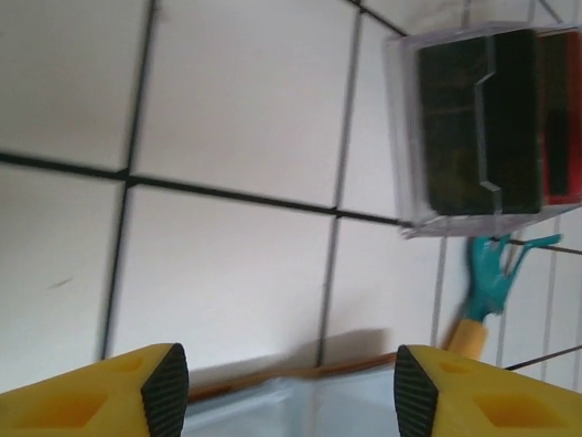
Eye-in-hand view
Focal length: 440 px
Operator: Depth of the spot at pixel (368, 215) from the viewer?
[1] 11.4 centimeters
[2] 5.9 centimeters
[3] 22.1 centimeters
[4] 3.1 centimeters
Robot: [3]
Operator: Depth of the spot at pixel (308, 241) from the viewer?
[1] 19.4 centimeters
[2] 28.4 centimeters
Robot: [1]
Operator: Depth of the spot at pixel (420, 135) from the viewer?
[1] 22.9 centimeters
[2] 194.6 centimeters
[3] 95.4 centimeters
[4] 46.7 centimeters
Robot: [1]
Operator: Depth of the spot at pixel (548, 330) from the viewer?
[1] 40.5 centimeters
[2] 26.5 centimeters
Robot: [1]
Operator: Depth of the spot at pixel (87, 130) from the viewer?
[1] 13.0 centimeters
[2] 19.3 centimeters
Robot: [1]
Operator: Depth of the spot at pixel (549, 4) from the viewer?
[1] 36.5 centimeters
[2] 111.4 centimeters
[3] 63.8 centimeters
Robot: [1]
